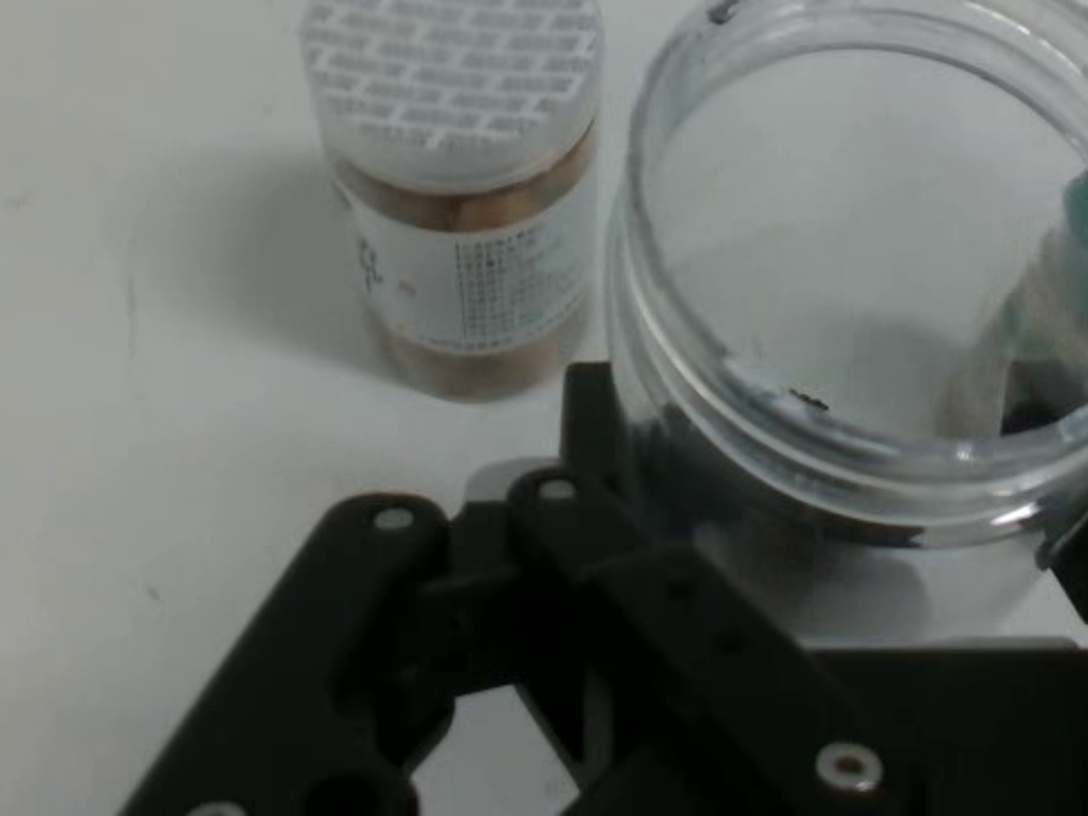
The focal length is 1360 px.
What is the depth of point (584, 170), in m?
0.307
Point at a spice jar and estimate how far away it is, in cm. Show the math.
Location: (453, 32)
Opposite edges: (337, 189), (595, 126)
Apparent size = √((595 - 337)² + (189 - 126)²) = 266 px
True size ≈ 5.9 cm
Depth = focal length · true size / apparent size = 1360 · 5.9 / 266 = 30.2 cm
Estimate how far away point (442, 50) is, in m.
0.287
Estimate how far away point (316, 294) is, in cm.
38.9
